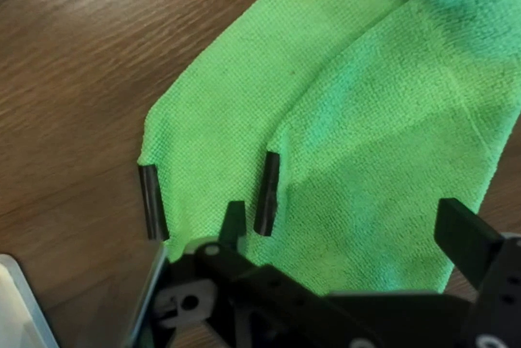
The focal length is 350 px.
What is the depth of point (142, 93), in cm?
18.7
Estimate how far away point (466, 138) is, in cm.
20.0
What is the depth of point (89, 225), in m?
0.220
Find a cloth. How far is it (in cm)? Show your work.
Position in the image: (371, 87)
Edges: (142, 146), (503, 146)
Apparent size = 503 - 142 = 361 px
Actual size ≈ 20.1 cm
Depth = focal length · actual size / apparent size = 350 · 20.1 / 361 = 19.5 cm
